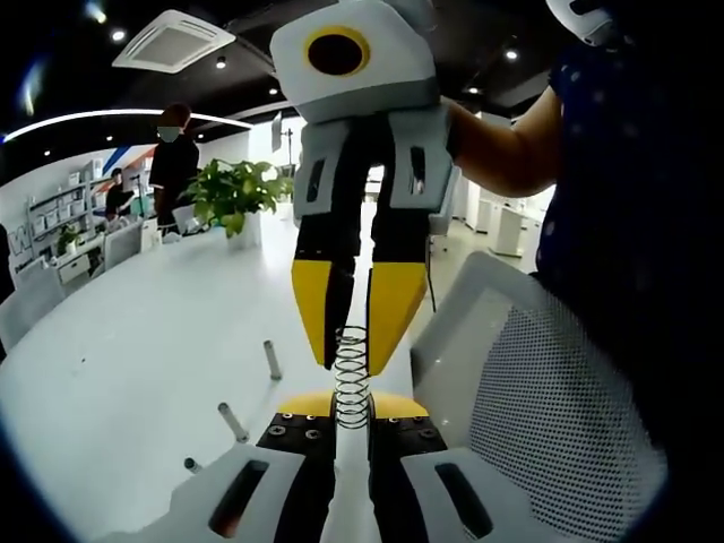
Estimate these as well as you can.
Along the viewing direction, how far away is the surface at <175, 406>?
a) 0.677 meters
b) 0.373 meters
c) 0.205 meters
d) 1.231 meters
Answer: c
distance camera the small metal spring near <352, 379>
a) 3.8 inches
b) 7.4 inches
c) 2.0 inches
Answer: a
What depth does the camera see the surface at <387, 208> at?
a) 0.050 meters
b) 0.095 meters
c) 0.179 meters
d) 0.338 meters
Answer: b
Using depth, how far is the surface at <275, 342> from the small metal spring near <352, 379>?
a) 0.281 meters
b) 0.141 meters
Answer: a
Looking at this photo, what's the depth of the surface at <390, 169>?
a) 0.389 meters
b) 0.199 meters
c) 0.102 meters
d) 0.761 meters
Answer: c
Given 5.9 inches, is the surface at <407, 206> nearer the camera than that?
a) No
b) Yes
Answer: b
